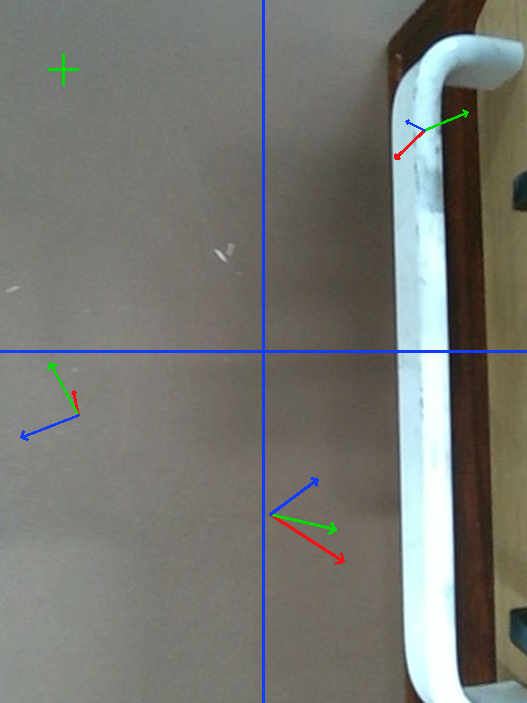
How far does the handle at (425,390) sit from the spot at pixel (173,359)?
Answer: 15.0 centimeters
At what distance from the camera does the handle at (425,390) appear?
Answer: 16.4 centimeters
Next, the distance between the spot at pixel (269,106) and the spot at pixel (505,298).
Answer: 17.2 centimeters
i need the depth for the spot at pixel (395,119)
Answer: 18.6 centimeters
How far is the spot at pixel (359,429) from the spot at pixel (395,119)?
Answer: 16.4 centimeters
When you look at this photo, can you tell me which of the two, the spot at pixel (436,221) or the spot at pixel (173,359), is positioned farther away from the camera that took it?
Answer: the spot at pixel (173,359)
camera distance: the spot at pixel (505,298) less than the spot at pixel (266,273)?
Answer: yes
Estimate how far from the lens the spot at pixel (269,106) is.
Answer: 31.3 centimeters
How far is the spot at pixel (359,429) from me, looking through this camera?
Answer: 31.4 centimeters
